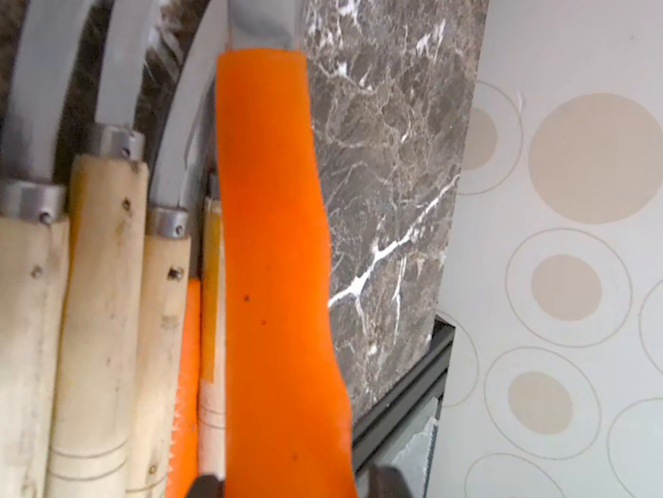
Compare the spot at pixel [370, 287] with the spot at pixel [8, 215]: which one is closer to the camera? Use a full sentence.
In the depth comparison of the spot at pixel [370, 287] and the spot at pixel [8, 215], the closer one is the spot at pixel [8, 215].
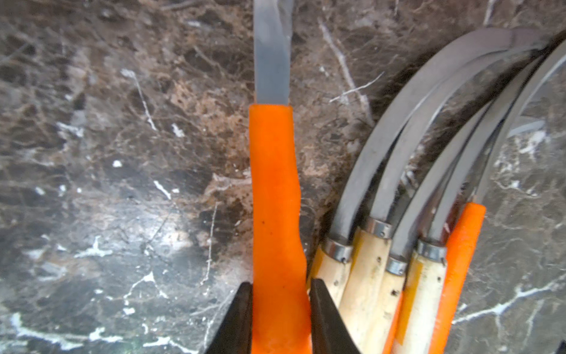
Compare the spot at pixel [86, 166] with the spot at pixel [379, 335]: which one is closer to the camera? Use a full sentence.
In the depth comparison of the spot at pixel [86, 166] and the spot at pixel [379, 335], the closer one is the spot at pixel [86, 166].
